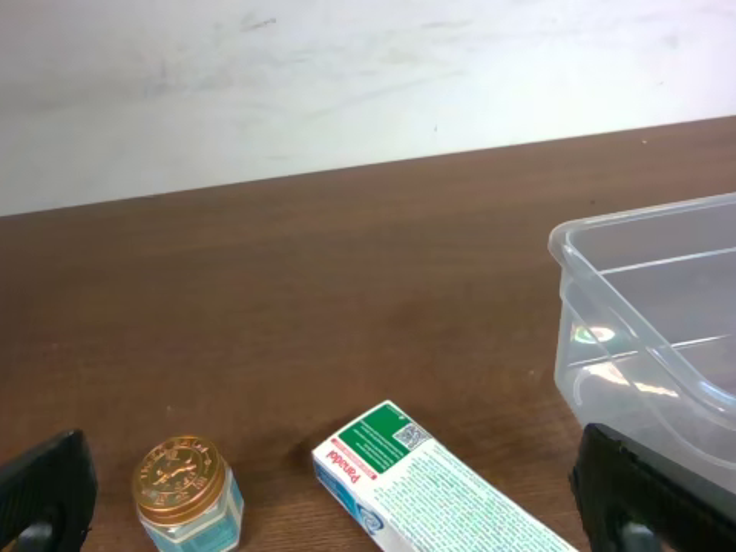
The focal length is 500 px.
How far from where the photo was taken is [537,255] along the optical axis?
1.384 ft

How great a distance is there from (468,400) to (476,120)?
39.6 cm

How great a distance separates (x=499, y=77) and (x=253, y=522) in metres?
0.517

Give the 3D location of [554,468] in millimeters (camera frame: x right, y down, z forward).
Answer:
(96, 99, 262)

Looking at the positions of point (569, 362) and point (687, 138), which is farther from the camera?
point (687, 138)

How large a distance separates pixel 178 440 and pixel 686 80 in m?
0.666

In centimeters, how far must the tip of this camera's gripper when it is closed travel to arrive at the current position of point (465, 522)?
14.1

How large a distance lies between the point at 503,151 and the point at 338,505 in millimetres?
479

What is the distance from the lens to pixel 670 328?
12.49 inches

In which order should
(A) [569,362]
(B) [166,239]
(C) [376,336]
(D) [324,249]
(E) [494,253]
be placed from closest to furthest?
(A) [569,362], (C) [376,336], (E) [494,253], (D) [324,249], (B) [166,239]

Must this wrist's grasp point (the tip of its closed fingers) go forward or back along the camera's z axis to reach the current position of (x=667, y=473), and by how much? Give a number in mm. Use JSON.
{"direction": "back", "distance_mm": 20}

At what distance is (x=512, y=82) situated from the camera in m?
0.574

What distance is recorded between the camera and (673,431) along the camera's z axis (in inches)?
7.43

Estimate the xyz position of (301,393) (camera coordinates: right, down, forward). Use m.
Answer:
(-0.043, 0.075, 0.316)

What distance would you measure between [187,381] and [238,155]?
0.330 meters

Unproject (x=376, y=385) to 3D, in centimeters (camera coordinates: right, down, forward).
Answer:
(0.5, 7.0, 31.8)

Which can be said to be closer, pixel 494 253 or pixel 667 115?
pixel 494 253

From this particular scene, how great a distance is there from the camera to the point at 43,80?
50.8cm

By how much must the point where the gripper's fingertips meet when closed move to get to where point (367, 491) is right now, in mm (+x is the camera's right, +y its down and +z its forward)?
(6, 64, 130)

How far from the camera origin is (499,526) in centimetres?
20.7

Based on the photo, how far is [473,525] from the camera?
0.682 ft

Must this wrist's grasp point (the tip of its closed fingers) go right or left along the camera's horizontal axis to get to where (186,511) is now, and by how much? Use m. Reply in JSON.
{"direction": "left", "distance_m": 0.069}

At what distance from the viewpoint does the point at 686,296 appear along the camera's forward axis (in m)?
0.302

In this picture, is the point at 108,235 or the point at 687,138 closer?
the point at 108,235

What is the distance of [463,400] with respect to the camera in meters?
0.302

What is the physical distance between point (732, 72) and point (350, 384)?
0.602m

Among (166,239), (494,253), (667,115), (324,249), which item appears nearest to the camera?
(494,253)
